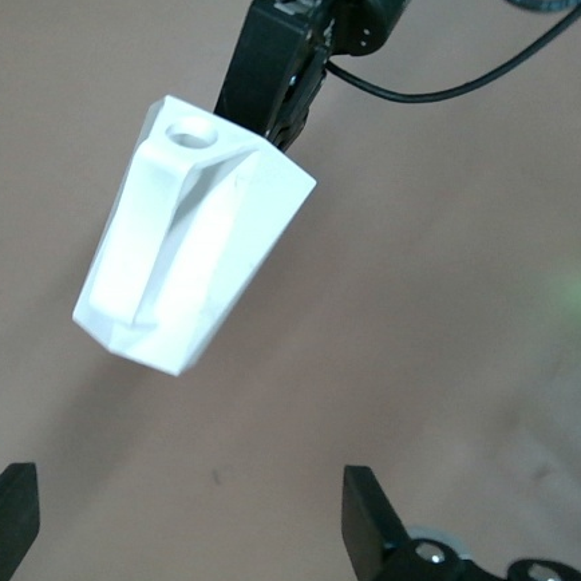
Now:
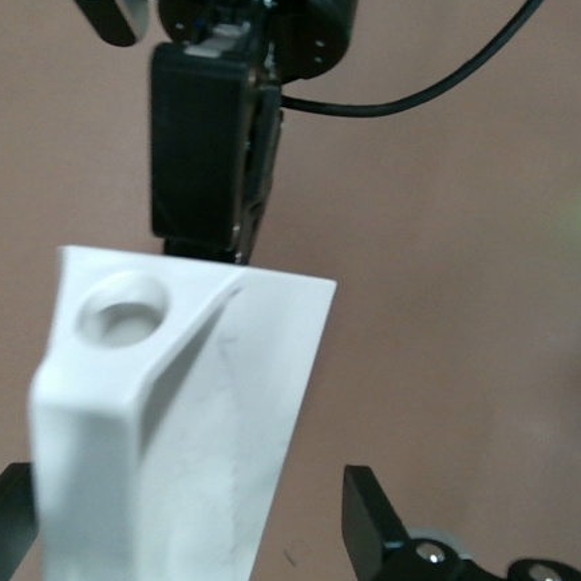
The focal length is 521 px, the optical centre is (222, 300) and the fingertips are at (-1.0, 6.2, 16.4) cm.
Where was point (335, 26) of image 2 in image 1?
[380, 23]
